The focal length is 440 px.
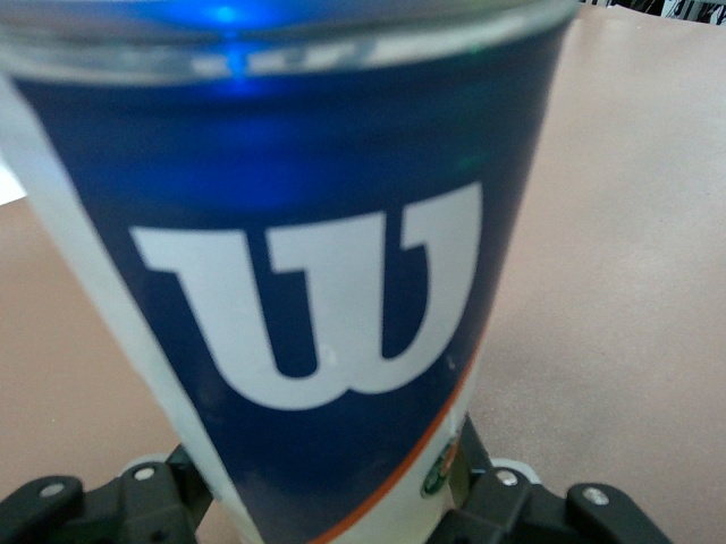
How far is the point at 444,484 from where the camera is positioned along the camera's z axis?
0.130 m

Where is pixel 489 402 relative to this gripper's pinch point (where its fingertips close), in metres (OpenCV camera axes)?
(0.077, 0.006, 0.075)

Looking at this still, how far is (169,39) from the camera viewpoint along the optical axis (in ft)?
0.215

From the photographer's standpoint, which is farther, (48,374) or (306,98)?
(48,374)

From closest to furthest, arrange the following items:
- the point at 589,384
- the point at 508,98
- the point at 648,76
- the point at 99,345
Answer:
the point at 508,98, the point at 589,384, the point at 99,345, the point at 648,76

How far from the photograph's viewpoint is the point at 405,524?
0.124 m

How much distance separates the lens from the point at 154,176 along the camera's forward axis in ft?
0.224

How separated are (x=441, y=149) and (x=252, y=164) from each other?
3.2 centimetres

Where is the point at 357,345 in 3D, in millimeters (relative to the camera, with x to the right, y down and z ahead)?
(-2, 13, 82)

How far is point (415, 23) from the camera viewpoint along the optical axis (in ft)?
0.235

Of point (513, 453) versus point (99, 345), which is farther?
point (99, 345)

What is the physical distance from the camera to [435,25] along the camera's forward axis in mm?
74

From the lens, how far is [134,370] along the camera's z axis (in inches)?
10.01

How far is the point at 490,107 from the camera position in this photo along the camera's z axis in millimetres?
84

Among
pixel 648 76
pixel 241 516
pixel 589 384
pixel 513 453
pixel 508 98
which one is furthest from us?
pixel 648 76

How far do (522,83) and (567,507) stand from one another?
0.323 feet

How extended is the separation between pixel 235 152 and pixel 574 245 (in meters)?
0.331

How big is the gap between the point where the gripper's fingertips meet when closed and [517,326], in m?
0.159

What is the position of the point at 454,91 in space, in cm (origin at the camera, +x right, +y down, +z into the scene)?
(1.5, -3.2, 7.5)

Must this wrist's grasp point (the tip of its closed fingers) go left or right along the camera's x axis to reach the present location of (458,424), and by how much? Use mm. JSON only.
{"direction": "right", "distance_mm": 37}

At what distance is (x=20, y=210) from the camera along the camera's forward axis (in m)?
0.377

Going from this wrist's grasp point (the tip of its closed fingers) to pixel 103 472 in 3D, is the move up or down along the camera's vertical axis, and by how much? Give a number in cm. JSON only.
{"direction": "down", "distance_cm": 3.2}

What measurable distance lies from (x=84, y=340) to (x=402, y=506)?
242mm

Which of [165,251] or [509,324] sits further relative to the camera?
[509,324]

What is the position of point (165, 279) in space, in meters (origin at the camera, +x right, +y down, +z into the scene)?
(-0.034, 0.000, 0.075)

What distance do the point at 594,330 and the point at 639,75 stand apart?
548mm

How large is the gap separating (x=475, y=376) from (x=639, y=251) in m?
0.189
